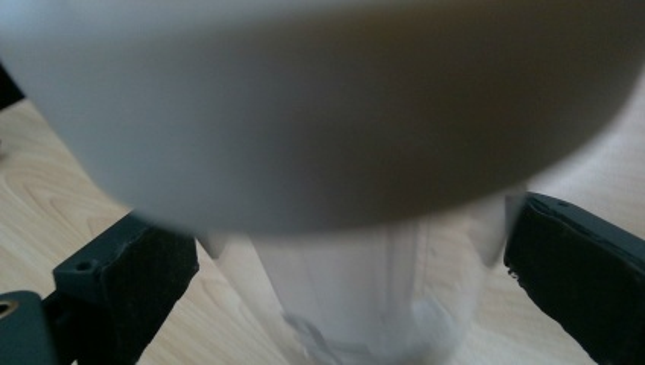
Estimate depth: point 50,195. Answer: 29.5 centimeters
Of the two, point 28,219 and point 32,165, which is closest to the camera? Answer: Point 28,219
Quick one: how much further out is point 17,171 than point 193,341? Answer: 15.7 centimeters
